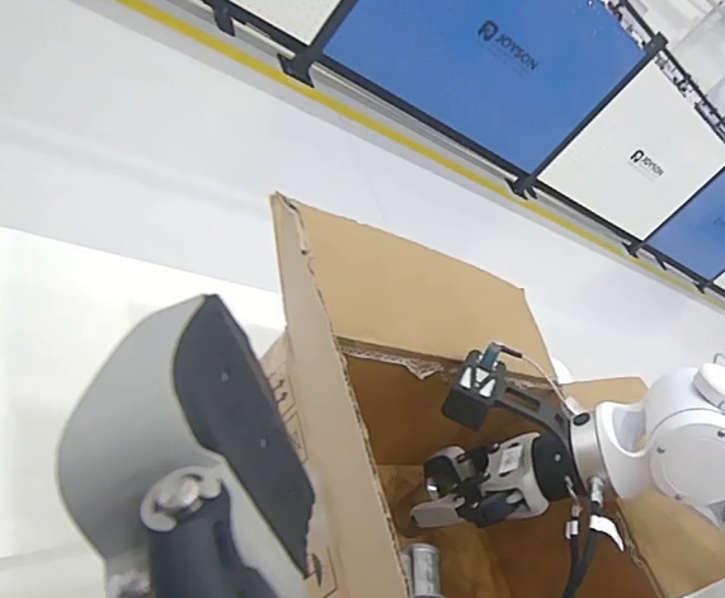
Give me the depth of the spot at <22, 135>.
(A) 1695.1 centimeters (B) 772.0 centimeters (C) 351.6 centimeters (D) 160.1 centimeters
(D) 160.1 centimeters
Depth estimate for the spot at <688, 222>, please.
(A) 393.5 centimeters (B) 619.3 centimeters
(A) 393.5 centimeters
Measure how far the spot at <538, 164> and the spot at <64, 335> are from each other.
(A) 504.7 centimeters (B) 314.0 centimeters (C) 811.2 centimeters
(B) 314.0 centimeters
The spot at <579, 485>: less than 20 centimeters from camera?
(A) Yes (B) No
(B) No
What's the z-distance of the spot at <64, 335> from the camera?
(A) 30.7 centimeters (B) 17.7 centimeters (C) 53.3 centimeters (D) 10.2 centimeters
(C) 53.3 centimeters
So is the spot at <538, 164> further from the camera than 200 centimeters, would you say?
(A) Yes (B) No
(A) Yes
